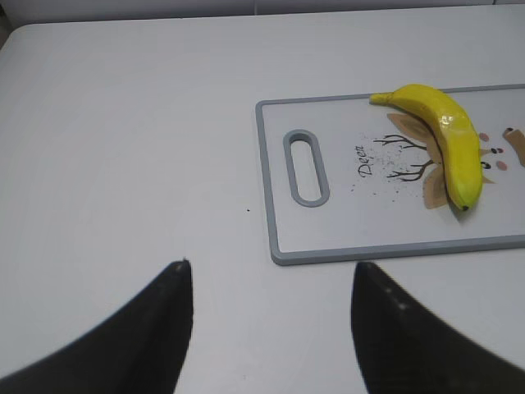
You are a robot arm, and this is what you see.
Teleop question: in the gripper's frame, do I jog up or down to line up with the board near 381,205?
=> The gripper should go down.
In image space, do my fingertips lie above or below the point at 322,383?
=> In the 2D image, the fingertips are above the point at 322,383.
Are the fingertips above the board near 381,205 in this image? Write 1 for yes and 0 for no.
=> 0.
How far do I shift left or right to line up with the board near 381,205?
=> From here, 11.3 centimeters to the right.
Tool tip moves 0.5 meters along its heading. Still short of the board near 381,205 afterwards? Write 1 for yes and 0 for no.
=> 0
